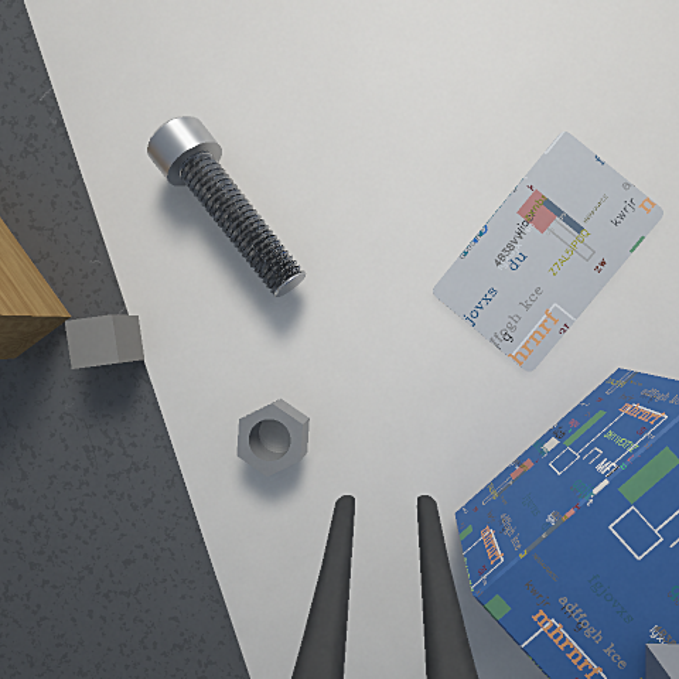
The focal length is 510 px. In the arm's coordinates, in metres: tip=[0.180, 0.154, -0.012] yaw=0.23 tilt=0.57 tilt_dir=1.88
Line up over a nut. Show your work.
Nut: pixel (259, 451)
Going straight down, the gripper lands at: (396, 431)
Error right in the image ≈ -0.056 m
Error up in the image ≈ -0.007 m
Image right, in the arm's axes = (cos(yaw), sin(yaw)) = (cos(0.23), sin(0.23)) = (0.974, 0.228)
Image up, in the arm's axes = (-sin(yaw), cos(yaw)) = (-0.228, 0.974)
Move = error right × image right + error up × image up = -0.056 × (0.974, 0.228) + (-0.007) × (-0.228, 0.974) = (-0.053, -0.020) m
New position = tip + move = (0.180, 0.154) + (-0.053, -0.020) = (0.127, 0.134) m
Length of the move = √((-0.053)² + (-0.020)²) = 0.057 m
Lined up to begin with (within 0.02 m)? 0.057 ≥ 0.02, so no
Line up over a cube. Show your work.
Cube: pixel (103, 340)
Going straight down, the gripper lands at: (396, 431)
Error right in the image ≈ -0.114 m
Error up in the image ≈ 0.038 m
Image right, in the arm's axes = (cos(yaw), sin(yaw)) = (cos(0.23), sin(0.23)) = (0.974, 0.228)
Image up, in the arm's axes = (-sin(yaw), cos(yaw)) = (-0.228, 0.974)
Move = error right × image right + error up × image up = -0.114 × (0.974, 0.228) + 0.038 × (-0.228, 0.974) = (-0.120, 0.011) m
New position = tip + move = (0.180, 0.154) + (-0.120, 0.011) = (0.060, 0.165) m
Length of the move = √((-0.120)² + 0.011²) = 0.121 m
Lined up to begin with (within 0.02 m)? 0.121 ≥ 0.02, so no
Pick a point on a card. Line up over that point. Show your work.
Card: pixel (548, 251)
Going straight down, the gripper lands at: (396, 431)
Error right in the image ≈ 0.061 m
Error up in the image ≈ 0.076 m
Image right, in the arm's axes = (cos(yaw), sin(yaw)) = (cos(0.23), sin(0.23)) = (0.974, 0.228)
Image up, in the arm's axes = (-sin(yaw), cos(yaw)) = (-0.228, 0.974)
Move = error right × image right + error up × image up = 0.061 × (0.974, 0.228) + 0.076 × (-0.228, 0.974) = (0.042, 0.088) m
New position = tip + move = (0.180, 0.154) + (0.042, 0.088) = (0.222, 0.242) m
Length of the move = √(0.042² + 0.088²) = 0.098 m
Lined up to begin with (within 0.02 m)? 0.098 ≥ 0.02, so no
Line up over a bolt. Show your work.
Bolt: pixel (201, 171)
Going straight down, the gripper lands at: (396, 431)
Error right in the image ≈ -0.076 m
Error up in the image ≈ 0.103 m
Image right, in the arm's axes = (cos(yaw), sin(yaw)) = (cos(0.23), sin(0.23)) = (0.974, 0.228)
Image up, in the arm's axes = (-sin(yaw), cos(yaw)) = (-0.228, 0.974)
Move = error right × image right + error up × image up = -0.076 × (0.974, 0.228) + 0.103 × (-0.228, 0.974) = (-0.098, 0.083) m
New position = tip + move = (0.180, 0.154) + (-0.098, 0.083) = (0.082, 0.237) m
Length of the move = √((-0.098)² + 0.083²) = 0.128 m
Lined up to begin with (within 0.02 m)? 0.128 ≥ 0.02, so no
